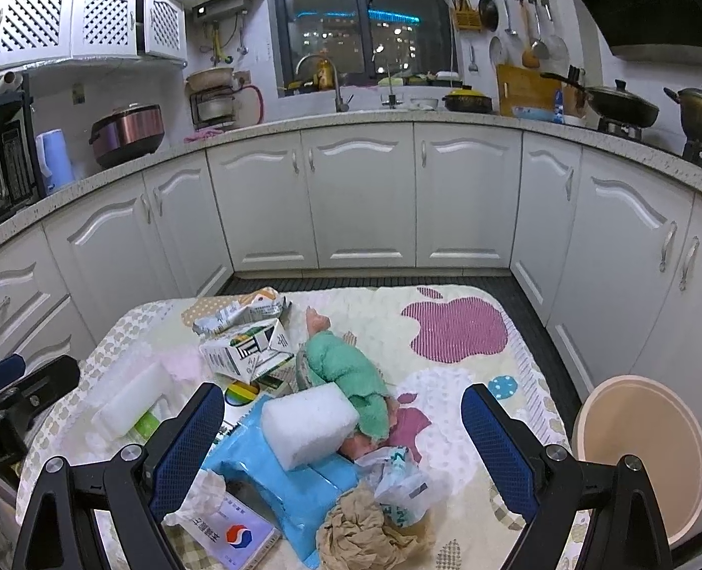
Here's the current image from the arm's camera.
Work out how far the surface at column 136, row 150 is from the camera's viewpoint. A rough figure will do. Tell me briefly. Somewhere near 90 centimeters.
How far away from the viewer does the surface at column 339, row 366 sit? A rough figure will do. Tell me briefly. Looks like 25 centimeters.
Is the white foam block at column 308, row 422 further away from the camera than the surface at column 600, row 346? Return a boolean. false
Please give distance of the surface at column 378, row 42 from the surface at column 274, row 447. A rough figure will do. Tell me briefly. Around 202 centimeters, point to point.
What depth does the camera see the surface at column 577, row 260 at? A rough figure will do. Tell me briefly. Roughly 76 centimeters.
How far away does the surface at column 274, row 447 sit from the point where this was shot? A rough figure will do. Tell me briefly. It's 18 centimeters away.
